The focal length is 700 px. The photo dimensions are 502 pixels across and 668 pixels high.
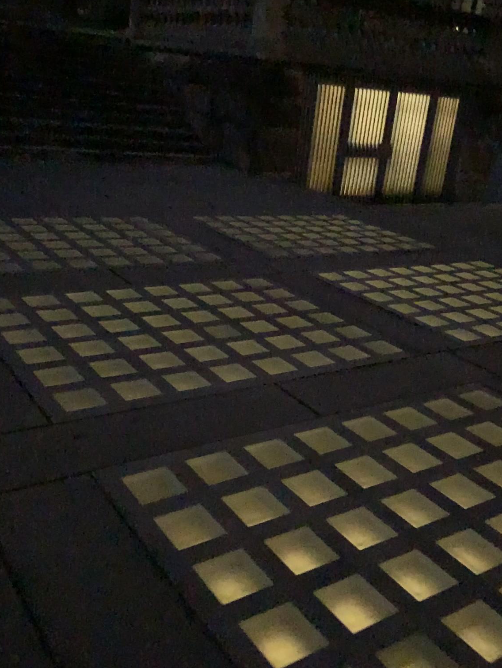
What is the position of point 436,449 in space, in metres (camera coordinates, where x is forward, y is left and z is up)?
(3.06, -0.81, -0.51)

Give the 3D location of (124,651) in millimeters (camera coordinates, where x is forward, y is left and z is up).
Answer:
(1858, 324, -818)

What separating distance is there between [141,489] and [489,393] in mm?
2027

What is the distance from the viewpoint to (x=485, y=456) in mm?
3052

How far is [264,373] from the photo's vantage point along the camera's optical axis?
3.59m

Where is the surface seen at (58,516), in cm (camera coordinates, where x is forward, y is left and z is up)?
(234, 63, -59)

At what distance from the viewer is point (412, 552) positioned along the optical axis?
236 cm

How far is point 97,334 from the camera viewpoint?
384cm

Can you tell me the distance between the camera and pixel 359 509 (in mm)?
2570

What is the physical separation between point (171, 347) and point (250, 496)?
4.52 ft

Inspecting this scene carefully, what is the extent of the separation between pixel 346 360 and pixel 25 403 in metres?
1.72

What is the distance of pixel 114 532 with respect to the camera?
229 cm

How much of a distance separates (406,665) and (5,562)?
3.85ft

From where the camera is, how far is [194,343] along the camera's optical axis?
152 inches

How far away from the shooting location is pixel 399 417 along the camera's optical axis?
332 cm

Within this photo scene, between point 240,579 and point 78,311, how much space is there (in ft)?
7.75

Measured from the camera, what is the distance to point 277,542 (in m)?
2.35
